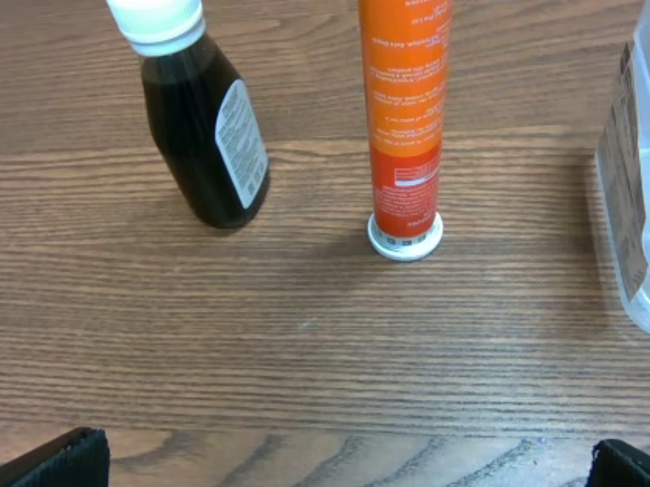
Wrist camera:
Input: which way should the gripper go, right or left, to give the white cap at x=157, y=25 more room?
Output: right
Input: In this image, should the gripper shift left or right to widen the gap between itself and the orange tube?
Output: left
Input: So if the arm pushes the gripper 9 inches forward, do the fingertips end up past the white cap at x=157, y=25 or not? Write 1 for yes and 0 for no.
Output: 1
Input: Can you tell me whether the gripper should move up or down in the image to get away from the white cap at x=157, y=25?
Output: down
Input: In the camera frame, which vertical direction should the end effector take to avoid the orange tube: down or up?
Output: down
